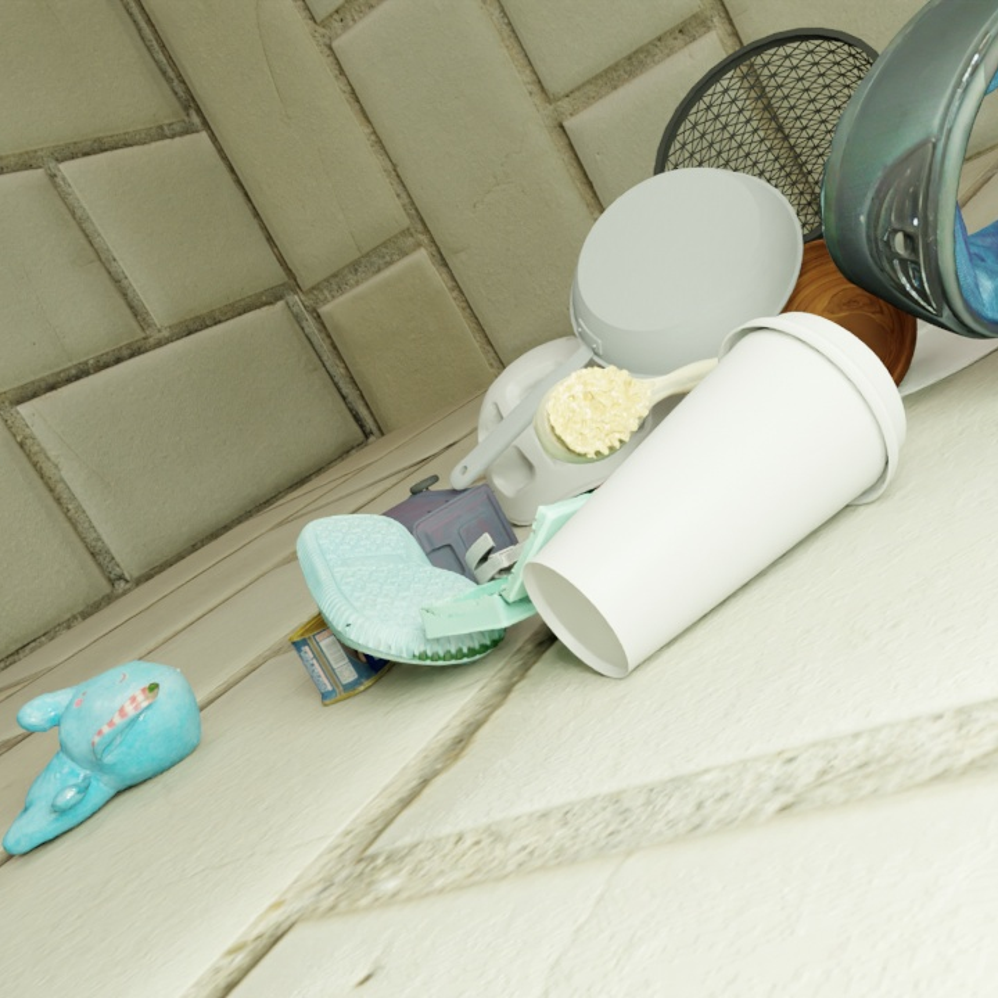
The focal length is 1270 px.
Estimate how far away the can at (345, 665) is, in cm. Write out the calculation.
Edge pixels: (319, 613), (360, 692)
True size across the view ≈ 6.9 cm
Size in pixels = √((360 - 319)² + (692 - 613)²) = 89 px
Distance from the camera = focal length × true size / size in pixels = 1270 × 6.9 / 89 = 98.5 cm
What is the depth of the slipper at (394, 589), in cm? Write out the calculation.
Edge pixels: (308, 523), (476, 659)
True size across the view ≈ 15.7 cm
Size in pixels = √((476 - 308)² + (659 - 523)²) = 216 px
Distance from the camera = focal length × true size / size in pixels = 1270 × 15.7 / 216 = 92.3 cm
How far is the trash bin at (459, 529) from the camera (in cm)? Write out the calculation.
Edge pixels: (418, 481), (506, 571)
True size across the view ≈ 10.9 cm
Size in pixels = √((506 - 418)² + (571 - 481)²) = 126 px
Distance from the camera = focal length × true size / size in pixels = 1270 × 10.9 / 126 = 109.9 cm
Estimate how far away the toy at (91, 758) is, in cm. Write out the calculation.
Edge pixels: (2, 840), (201, 731)
True size across the view ≈ 18.0 cm
Size in pixels = √((201 - 2)² + (840 - 731)²) = 227 px
Distance from the camera = focal length × true size / size in pixels = 1270 × 18.0 / 227 = 100.7 cm
